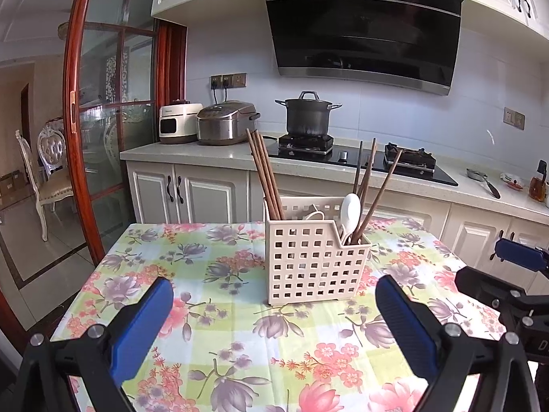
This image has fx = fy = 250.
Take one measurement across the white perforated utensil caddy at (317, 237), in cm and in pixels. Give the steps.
Real span ~ 15.9 cm
Edges: (315, 196), (320, 300)
Span in pixels = sqrt((320 - 315)**2 + (300 - 196)**2) = 104 px
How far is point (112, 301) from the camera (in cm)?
32.4
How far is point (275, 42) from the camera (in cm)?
102.1
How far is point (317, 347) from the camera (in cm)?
28.4
